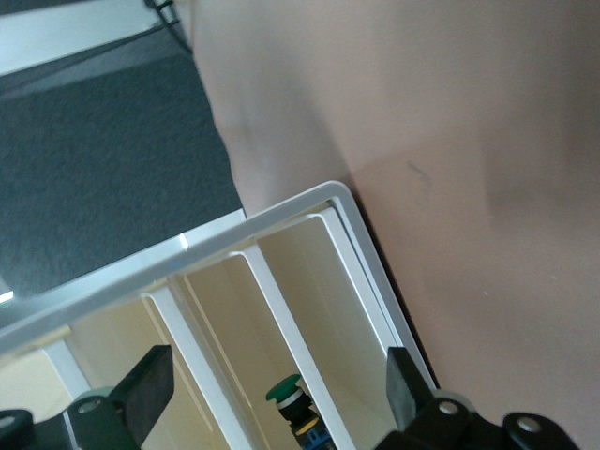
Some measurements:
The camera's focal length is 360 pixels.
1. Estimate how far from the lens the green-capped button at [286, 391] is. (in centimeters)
34.1 centimeters
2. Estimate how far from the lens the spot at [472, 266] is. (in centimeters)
19.8 centimeters
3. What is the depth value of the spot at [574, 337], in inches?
6.2 inches
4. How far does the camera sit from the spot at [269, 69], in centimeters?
33.0 centimeters
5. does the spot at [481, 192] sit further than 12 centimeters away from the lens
Yes
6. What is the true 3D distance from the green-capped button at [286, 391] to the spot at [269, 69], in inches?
11.8 inches
